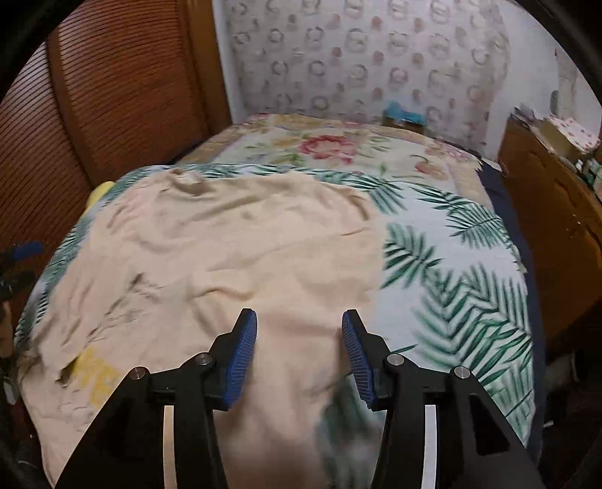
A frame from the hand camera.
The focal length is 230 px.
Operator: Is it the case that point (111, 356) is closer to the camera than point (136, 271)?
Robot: Yes
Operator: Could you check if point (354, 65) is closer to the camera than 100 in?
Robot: Yes
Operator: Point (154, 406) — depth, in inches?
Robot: 2.1 in
